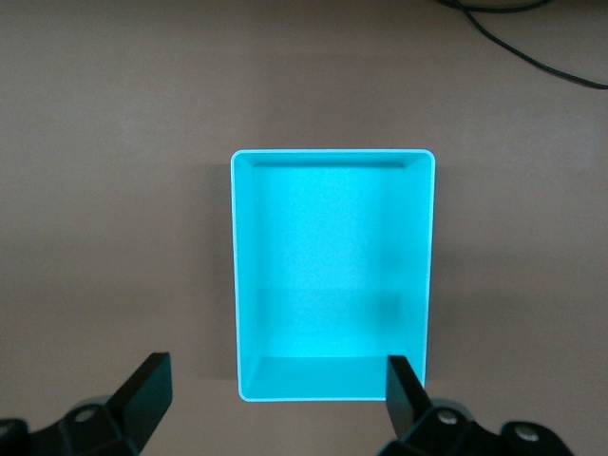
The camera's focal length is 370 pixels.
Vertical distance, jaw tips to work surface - 37 cm.
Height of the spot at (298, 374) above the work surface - 4 cm.
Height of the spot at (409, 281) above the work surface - 3 cm.
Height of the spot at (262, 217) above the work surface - 0 cm.
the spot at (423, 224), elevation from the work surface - 6 cm.
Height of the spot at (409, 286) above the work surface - 3 cm.
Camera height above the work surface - 53 cm.
